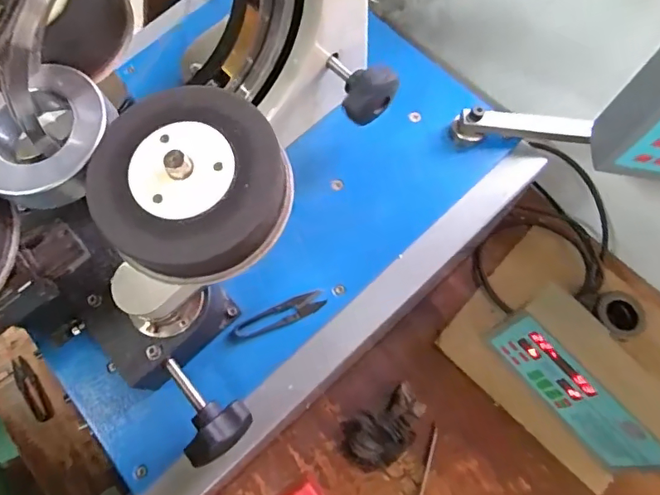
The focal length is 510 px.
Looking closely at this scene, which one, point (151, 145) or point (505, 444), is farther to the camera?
point (505, 444)

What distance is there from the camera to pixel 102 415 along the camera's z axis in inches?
20.18

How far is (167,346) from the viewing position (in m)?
0.46

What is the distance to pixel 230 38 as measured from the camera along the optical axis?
1.543 feet

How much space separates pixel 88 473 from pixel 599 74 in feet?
2.72

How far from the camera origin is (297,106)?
53.1 centimetres

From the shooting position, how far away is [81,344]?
524 mm

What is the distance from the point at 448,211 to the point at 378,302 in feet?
0.42

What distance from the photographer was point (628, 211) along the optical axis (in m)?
0.79

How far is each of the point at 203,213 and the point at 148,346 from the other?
185 mm

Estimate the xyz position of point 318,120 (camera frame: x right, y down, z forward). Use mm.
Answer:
(-14, -149, 584)

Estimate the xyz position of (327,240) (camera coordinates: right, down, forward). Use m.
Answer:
(-0.004, -0.008, 0.556)

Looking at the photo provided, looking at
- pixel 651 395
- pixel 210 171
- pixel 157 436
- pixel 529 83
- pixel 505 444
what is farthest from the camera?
pixel 529 83

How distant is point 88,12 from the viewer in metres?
0.40

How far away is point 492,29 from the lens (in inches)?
28.85

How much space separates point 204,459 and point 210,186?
255 millimetres

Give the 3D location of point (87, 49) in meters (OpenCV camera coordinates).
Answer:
(-0.207, -0.169, 0.415)

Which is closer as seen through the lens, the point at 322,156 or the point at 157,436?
the point at 157,436

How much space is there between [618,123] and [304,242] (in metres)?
0.33

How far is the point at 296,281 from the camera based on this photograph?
21.31 inches

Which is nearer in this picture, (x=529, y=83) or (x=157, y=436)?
(x=157, y=436)

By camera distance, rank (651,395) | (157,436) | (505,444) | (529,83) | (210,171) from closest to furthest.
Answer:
(210,171) → (157,436) → (651,395) → (505,444) → (529,83)

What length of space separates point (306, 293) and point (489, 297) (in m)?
0.36
